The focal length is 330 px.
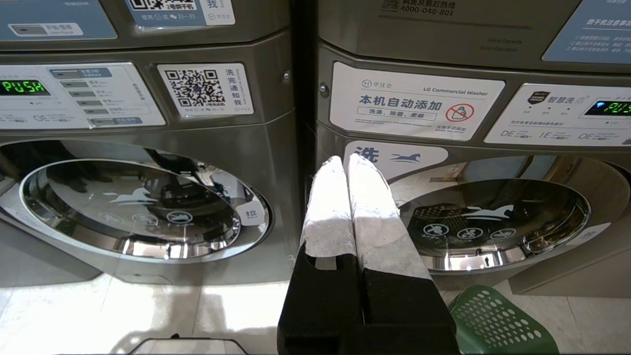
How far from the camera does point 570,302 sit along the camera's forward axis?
1.149m

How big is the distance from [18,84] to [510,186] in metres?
0.702

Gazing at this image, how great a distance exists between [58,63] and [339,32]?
12.04 inches

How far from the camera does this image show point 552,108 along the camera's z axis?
1.256 ft

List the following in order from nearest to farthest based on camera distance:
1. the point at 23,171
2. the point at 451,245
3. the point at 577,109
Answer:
the point at 577,109
the point at 23,171
the point at 451,245

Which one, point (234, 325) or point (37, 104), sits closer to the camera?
point (37, 104)

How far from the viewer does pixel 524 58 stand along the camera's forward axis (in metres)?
0.326

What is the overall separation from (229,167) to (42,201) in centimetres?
41.4

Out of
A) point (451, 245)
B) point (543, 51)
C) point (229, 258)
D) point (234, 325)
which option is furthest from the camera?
point (234, 325)

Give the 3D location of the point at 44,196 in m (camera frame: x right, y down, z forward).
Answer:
(-0.528, 0.037, 0.644)

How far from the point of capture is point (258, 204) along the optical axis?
67.4 centimetres

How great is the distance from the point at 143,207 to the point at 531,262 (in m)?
0.906

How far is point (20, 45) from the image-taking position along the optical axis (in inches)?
13.26

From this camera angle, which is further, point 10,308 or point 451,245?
point 10,308

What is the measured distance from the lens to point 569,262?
2.961 ft

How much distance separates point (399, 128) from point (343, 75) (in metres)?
0.111

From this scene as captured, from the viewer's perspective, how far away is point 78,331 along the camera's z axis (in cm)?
109.3

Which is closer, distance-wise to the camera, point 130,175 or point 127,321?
point 130,175

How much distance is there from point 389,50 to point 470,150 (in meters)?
0.210

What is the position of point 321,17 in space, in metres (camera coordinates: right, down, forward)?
(0.006, -0.164, 0.337)

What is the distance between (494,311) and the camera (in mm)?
937

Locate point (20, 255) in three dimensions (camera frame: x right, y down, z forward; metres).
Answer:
(-0.819, 0.216, 0.919)

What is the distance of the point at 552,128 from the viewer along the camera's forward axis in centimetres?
41.0
